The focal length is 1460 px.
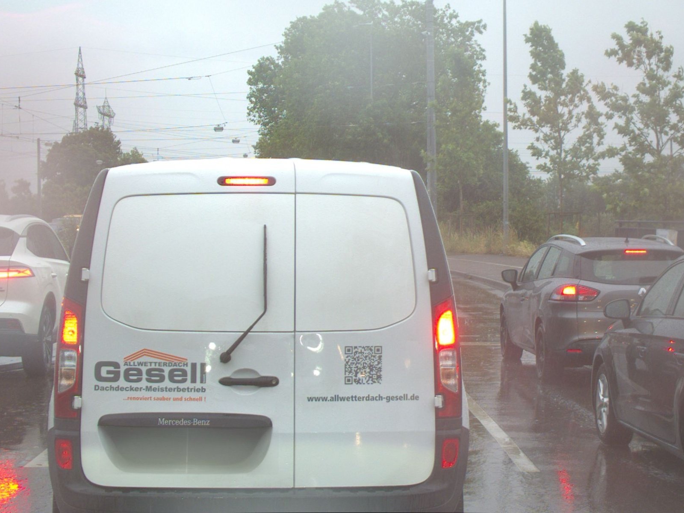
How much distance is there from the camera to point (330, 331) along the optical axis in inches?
228

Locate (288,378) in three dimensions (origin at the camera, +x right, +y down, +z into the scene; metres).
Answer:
(-0.21, 0.48, 5.77)

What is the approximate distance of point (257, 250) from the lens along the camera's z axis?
19.0 feet

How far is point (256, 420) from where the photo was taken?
5.76 meters

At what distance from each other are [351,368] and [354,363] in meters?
0.03

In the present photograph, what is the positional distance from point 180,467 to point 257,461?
30cm

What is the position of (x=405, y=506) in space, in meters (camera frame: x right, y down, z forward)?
(0.25, 0.97, 5.74)

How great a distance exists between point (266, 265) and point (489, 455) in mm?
1168

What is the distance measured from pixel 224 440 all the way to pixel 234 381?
0.24 m

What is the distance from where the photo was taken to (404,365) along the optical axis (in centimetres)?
583

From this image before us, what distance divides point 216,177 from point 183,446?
42.2 inches

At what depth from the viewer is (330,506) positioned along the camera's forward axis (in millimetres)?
5757

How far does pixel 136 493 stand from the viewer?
5.74 metres

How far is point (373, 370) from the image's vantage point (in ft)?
19.0

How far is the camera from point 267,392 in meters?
5.75

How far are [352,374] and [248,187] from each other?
2.76 ft

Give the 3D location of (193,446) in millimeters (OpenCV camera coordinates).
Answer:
(-585, 740, 5755)

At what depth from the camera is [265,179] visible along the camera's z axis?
5868mm
